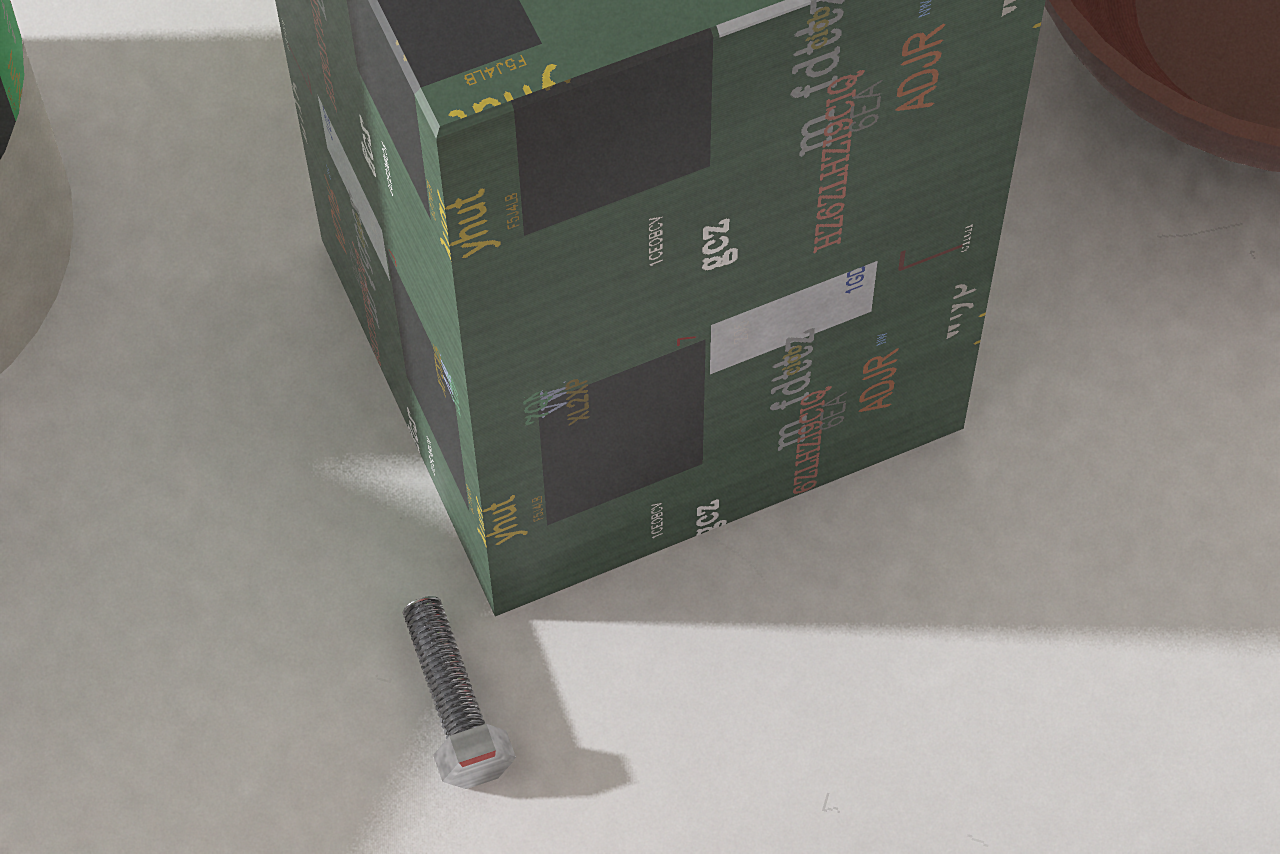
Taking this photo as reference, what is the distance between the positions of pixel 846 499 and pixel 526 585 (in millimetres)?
50

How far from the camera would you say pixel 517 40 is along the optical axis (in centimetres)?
31.4

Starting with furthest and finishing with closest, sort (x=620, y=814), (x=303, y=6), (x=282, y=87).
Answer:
(x=282, y=87) > (x=620, y=814) > (x=303, y=6)

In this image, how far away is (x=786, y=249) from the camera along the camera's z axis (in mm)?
361

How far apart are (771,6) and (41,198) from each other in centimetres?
15.3

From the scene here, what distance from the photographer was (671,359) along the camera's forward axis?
0.373m

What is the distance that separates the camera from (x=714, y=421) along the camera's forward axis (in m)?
0.393

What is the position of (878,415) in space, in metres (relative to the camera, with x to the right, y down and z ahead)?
(0.034, -0.002, 0.414)

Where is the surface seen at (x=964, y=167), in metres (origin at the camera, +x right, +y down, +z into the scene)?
(0.041, -0.033, 0.363)

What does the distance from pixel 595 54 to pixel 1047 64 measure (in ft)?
0.547

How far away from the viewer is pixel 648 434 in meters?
0.388

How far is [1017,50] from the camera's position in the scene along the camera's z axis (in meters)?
0.345

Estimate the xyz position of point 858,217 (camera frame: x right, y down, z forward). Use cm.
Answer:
(2.8, -2.6, 36.2)

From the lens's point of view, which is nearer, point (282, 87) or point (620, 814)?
point (620, 814)

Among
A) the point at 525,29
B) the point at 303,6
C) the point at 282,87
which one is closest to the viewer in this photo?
the point at 525,29

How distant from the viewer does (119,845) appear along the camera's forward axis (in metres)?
0.400

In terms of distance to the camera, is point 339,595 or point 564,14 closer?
point 564,14

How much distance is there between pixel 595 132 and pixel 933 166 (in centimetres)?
5.7

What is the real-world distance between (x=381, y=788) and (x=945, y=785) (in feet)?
0.260

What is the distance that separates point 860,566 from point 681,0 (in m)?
0.127

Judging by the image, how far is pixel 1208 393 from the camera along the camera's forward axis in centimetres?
43.4

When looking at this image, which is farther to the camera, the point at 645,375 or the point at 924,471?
the point at 924,471

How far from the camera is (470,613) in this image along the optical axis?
0.417 meters
